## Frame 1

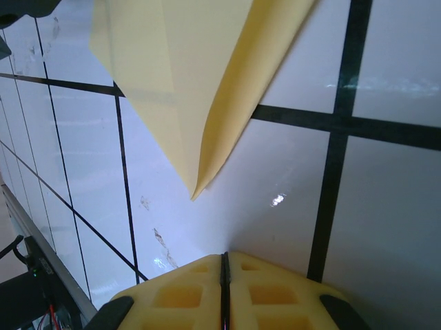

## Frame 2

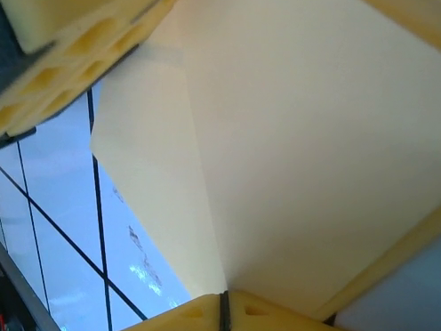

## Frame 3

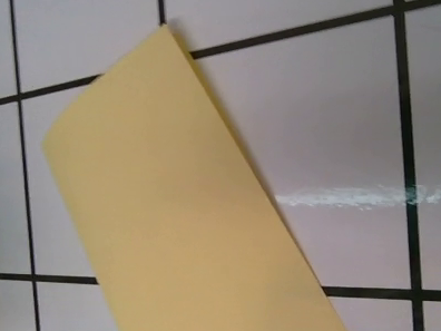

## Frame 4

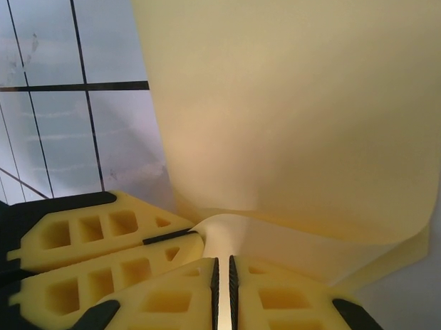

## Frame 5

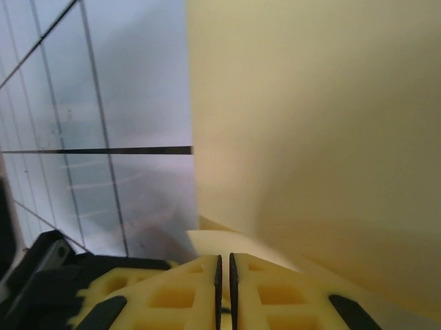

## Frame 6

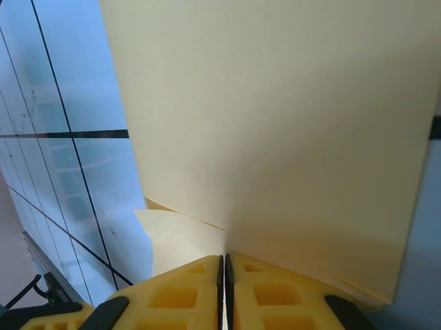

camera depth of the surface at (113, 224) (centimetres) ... 16.8
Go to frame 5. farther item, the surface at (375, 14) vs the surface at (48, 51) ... surface at (48, 51)
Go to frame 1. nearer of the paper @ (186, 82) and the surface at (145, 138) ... paper @ (186, 82)
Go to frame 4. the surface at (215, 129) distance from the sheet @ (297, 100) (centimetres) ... 3.4
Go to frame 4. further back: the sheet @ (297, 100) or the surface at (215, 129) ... surface at (215, 129)
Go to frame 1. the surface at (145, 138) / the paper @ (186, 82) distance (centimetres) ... 3.7
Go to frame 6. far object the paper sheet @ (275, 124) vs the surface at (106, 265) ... surface at (106, 265)
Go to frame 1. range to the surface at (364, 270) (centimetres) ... 6.2
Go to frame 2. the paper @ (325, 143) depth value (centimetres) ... 6.3
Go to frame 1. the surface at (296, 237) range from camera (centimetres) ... 7.2
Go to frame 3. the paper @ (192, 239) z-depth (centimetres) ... 19.4
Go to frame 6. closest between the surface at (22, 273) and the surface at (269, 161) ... surface at (269, 161)
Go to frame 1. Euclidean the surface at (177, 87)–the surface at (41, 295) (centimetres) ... 38.7
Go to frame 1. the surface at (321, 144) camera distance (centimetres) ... 6.1
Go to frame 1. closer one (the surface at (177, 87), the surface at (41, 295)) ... surface at (177, 87)
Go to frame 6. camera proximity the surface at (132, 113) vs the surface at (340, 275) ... surface at (340, 275)
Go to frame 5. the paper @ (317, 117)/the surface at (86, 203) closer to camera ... paper @ (317, 117)
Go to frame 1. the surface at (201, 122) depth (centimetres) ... 8.7
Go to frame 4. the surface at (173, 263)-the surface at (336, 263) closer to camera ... surface at (336, 263)
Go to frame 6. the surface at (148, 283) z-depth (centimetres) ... 7.0
